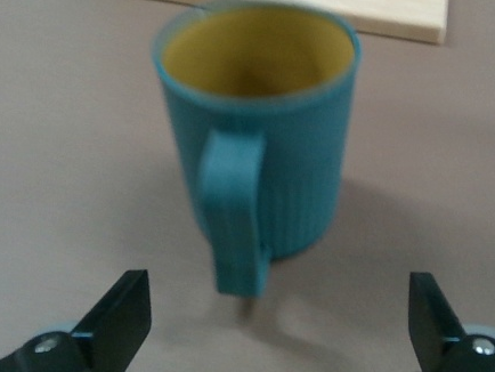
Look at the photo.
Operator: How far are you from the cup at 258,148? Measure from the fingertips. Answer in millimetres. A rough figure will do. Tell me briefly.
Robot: Around 59 millimeters to the cup at 258,148.
